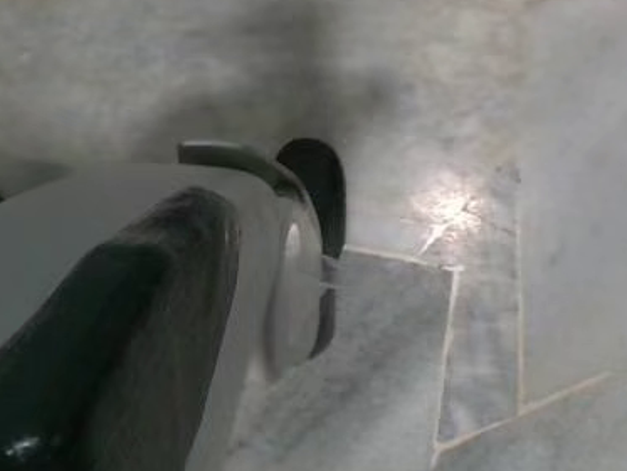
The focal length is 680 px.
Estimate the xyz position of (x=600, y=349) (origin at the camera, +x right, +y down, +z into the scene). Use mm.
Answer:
(272, 109, 631)

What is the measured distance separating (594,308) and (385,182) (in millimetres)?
230

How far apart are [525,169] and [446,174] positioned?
74mm

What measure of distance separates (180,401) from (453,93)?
0.568 meters

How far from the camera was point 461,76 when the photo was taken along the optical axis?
24.04 inches

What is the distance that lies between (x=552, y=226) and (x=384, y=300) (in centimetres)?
17.1

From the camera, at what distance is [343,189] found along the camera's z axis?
0.625 meters

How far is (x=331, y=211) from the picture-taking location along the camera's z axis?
0.604 meters

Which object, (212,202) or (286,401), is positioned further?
(286,401)

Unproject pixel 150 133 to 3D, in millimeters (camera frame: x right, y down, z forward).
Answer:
(-147, -94, 646)

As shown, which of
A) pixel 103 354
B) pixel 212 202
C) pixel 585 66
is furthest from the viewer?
pixel 585 66

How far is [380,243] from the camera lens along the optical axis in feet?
2.086

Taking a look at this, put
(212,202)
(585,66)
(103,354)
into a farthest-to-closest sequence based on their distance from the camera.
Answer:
(585,66) → (212,202) → (103,354)

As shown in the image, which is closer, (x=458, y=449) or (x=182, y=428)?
(x=182, y=428)

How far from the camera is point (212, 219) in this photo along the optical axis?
3.79 inches

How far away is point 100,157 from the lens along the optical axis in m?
0.645

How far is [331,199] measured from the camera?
0.603 meters

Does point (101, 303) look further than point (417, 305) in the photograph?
No

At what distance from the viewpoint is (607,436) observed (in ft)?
2.109

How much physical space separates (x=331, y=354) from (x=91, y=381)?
1.965ft

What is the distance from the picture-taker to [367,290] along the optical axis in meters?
0.640

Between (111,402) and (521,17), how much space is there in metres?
0.610

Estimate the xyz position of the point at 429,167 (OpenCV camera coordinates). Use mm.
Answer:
(107, -62, 624)
